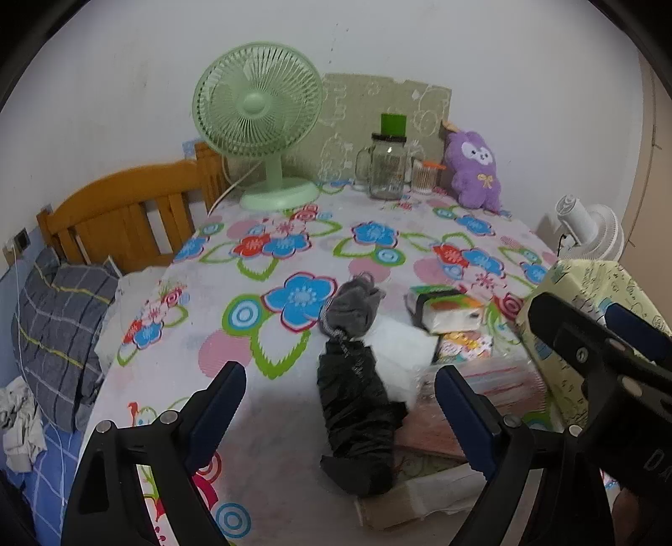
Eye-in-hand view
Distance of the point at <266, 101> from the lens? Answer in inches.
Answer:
11.8
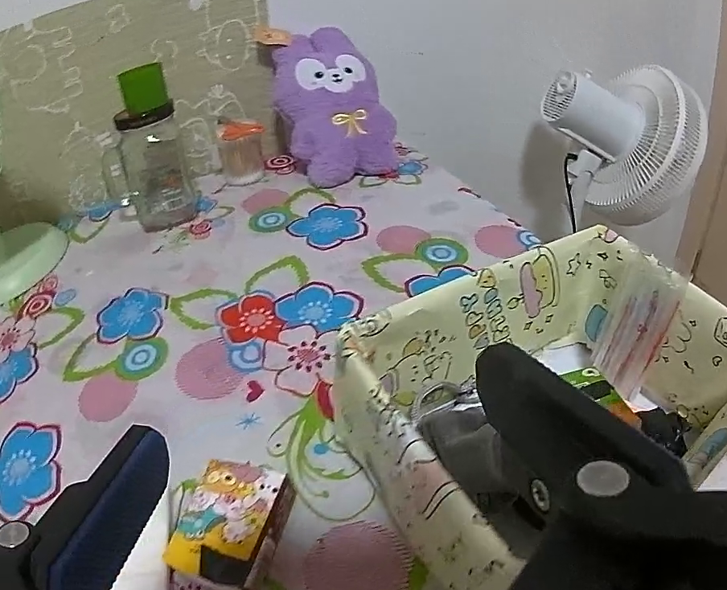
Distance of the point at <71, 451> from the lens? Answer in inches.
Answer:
11.7
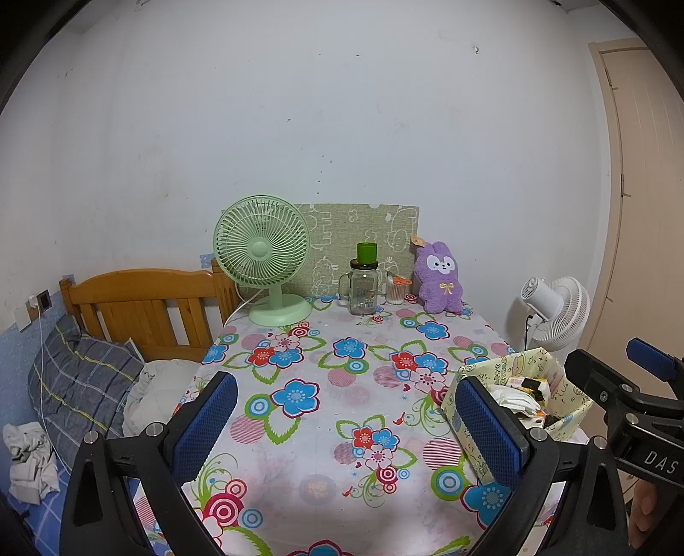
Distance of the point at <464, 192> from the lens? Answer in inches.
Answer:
28.5
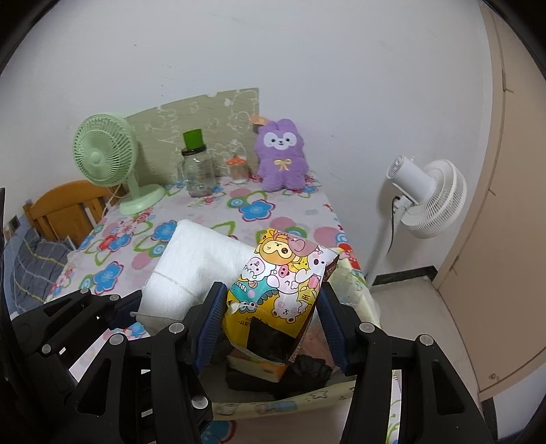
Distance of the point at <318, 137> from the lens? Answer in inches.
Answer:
23.9
